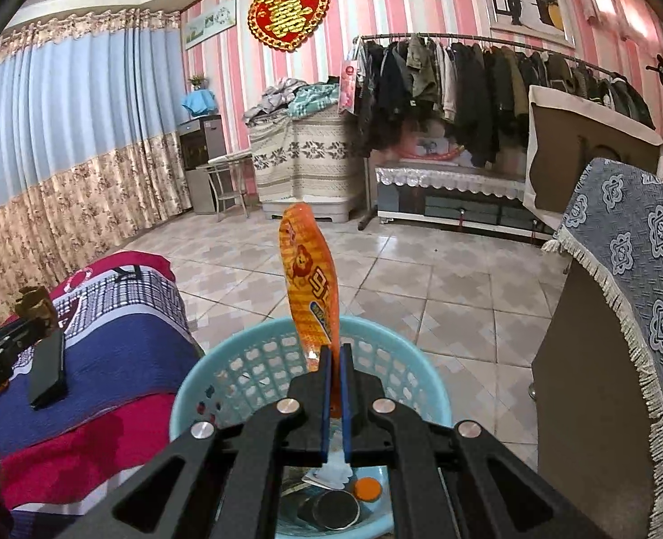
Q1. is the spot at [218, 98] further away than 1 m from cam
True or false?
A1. true

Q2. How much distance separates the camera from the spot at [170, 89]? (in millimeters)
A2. about 2105 mm

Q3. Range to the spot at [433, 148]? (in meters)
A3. about 1.79 m

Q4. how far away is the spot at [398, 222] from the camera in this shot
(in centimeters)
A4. about 188 cm

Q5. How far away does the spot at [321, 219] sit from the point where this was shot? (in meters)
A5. about 2.01 m

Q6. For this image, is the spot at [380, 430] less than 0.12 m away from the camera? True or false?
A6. true

